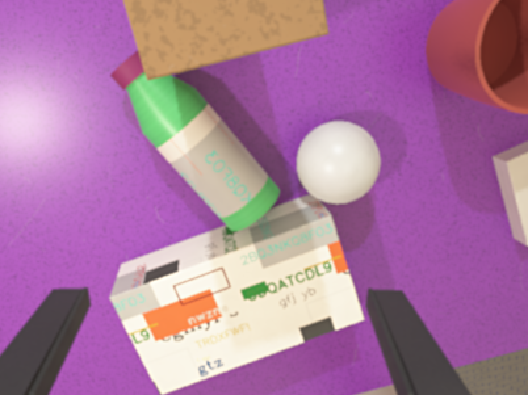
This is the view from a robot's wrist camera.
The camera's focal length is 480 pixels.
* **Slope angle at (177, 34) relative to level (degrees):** 0
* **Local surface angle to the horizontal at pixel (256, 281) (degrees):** 0
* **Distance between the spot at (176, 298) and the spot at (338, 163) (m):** 0.15
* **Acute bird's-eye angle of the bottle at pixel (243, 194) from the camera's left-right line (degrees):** 51
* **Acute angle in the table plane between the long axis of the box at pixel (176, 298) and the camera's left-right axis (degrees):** 19
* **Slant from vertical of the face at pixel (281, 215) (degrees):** 0
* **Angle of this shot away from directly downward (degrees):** 19
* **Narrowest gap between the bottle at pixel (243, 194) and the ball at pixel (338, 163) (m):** 0.02
